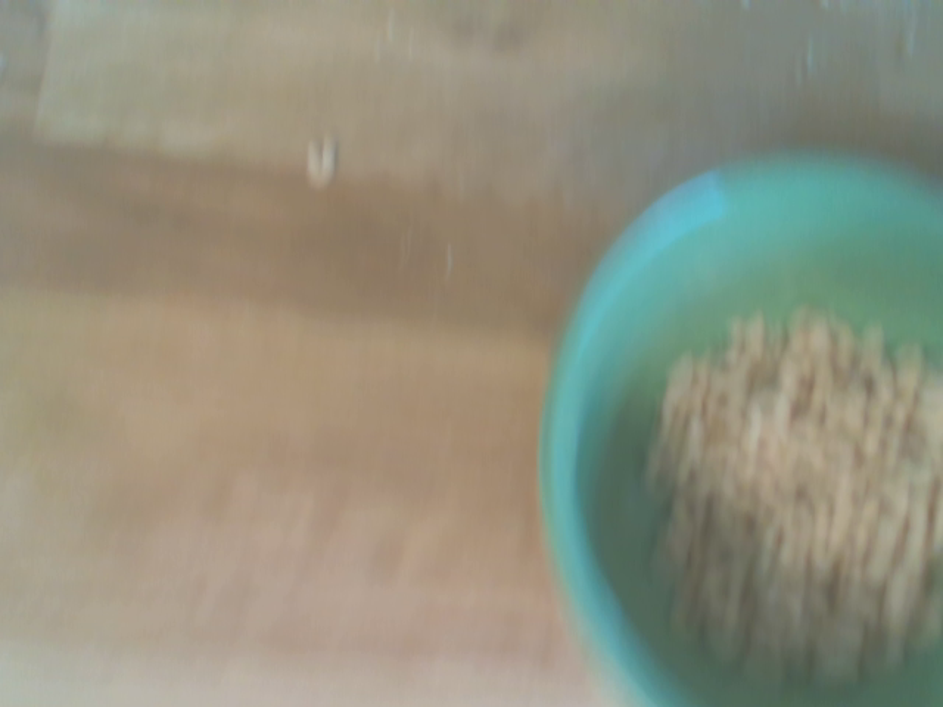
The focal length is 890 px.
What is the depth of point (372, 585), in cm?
26.5
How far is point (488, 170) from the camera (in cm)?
30.7
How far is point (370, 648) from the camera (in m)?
0.261
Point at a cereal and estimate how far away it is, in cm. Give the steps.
Pixel: (803, 488)
Endpoints: (795, 314), (795, 678)
Apparent size = 678 − 314 = 364 px
Actual size ≈ 11.0 cm
Distance = focal length × actual size / apparent size = 890 × 11.0 / 364 = 26.9 cm
